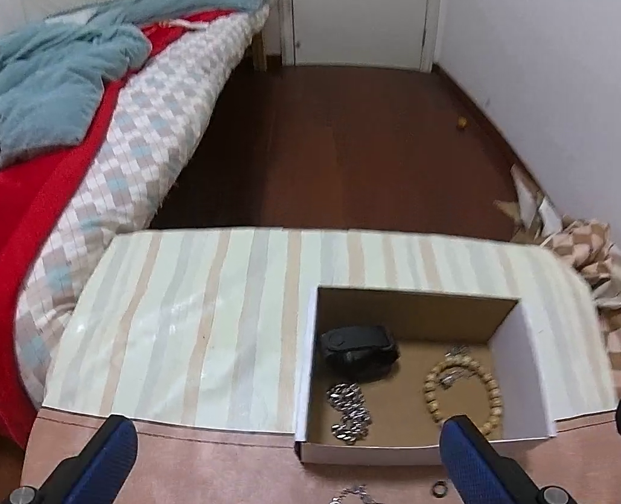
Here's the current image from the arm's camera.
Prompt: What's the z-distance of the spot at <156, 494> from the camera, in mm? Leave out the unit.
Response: 216

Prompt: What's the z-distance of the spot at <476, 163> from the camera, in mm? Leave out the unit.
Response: 1333

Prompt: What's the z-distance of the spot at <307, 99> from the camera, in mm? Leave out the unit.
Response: 1658

